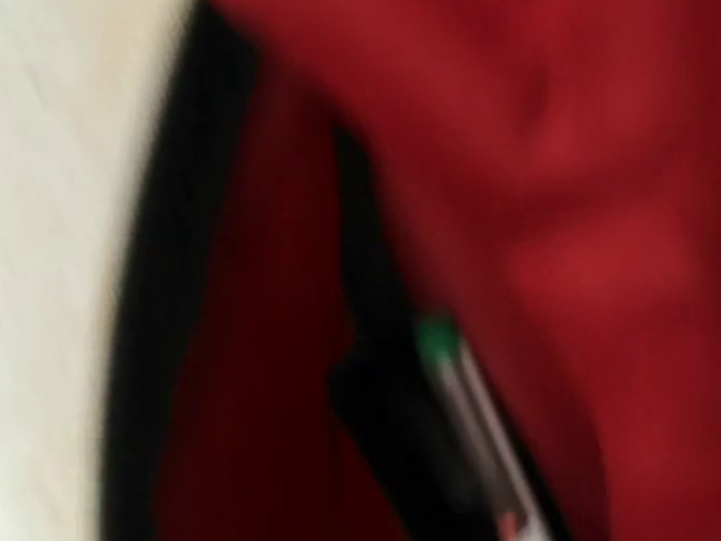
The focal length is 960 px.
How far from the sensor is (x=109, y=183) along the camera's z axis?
0.26 m

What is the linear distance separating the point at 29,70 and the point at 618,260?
197mm

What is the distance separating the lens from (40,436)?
25.1 cm

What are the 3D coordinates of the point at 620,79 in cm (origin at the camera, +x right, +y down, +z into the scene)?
(3.2, -2.3, 11.3)

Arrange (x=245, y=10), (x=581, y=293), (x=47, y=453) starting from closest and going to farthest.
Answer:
(x=245, y=10) → (x=581, y=293) → (x=47, y=453)

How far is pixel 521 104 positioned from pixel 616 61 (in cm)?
1.3

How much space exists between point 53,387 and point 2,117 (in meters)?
0.08

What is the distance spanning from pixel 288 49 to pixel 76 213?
16.5 cm

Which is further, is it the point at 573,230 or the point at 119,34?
the point at 119,34

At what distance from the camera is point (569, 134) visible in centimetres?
11.7

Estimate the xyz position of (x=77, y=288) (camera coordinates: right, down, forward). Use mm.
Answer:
(-77, 5, 257)

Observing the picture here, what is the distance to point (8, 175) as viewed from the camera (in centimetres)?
26.0

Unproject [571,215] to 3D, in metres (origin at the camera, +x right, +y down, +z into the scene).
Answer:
(0.028, -0.007, 0.124)

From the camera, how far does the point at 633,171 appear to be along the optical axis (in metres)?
0.12

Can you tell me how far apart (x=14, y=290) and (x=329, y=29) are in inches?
7.01

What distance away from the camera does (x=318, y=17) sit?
0.345 ft

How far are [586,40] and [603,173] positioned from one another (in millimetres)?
18

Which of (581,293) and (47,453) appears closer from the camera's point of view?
(581,293)

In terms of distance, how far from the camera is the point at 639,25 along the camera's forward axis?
0.357ft

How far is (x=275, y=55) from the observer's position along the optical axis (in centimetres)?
11.2

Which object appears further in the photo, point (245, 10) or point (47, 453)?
point (47, 453)

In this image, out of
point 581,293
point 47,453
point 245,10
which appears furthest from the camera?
point 47,453

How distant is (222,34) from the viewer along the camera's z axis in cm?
10.8
